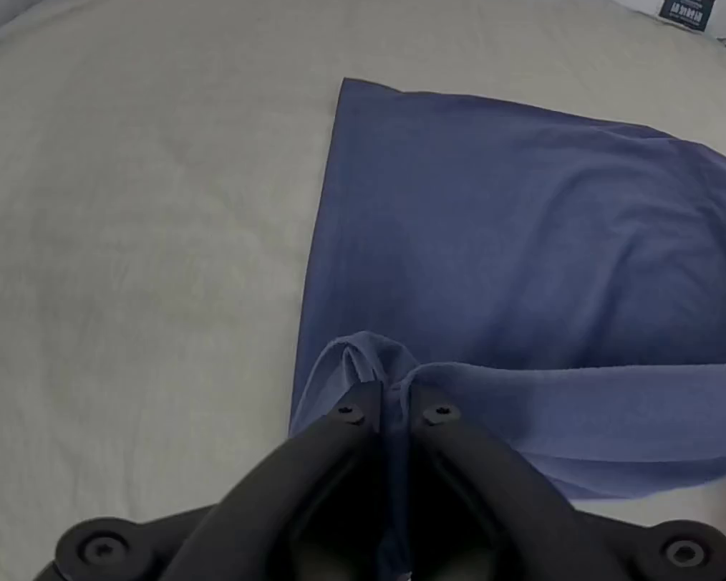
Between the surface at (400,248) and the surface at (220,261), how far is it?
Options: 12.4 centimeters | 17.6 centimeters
12.4 centimeters
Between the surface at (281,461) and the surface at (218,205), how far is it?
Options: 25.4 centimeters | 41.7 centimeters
25.4 centimeters
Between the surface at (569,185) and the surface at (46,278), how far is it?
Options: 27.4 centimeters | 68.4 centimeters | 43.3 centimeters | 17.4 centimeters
43.3 centimeters
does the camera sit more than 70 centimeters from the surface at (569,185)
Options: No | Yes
No
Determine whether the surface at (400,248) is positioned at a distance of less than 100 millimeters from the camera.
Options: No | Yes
No
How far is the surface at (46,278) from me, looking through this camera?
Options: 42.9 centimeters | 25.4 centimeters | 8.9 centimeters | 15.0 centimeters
25.4 centimeters
